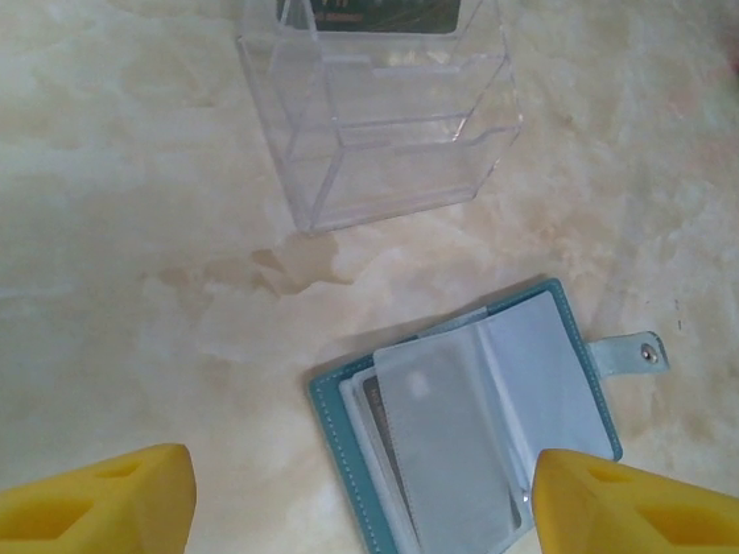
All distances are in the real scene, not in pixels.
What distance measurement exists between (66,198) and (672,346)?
13.68 inches

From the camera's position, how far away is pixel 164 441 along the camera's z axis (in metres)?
0.176

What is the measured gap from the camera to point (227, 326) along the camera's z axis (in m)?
0.197

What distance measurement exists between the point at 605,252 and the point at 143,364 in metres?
0.273

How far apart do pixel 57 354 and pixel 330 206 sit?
0.121 metres

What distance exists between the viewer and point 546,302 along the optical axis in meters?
0.274

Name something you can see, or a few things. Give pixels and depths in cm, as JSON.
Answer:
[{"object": "dark card", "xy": [382, 3], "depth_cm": 21.4}, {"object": "teal-blue card holder", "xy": [473, 433], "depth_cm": 22.7}]

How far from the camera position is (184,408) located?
0.181 meters

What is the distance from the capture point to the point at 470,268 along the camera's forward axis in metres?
0.266

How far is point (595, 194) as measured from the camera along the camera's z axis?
33.5 cm

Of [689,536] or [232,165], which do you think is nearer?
[689,536]

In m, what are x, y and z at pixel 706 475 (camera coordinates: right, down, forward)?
(0.208, 0.123, 0.320)

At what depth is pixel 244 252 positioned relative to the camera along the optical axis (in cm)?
20.8

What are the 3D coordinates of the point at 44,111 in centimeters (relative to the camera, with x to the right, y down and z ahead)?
(-11.7, -5.9, 18.3)

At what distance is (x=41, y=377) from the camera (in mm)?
162

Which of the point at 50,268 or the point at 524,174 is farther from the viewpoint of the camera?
the point at 524,174

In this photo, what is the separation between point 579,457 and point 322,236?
159mm

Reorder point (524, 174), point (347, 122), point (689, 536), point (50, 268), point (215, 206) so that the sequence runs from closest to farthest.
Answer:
point (689, 536) < point (50, 268) < point (215, 206) < point (347, 122) < point (524, 174)
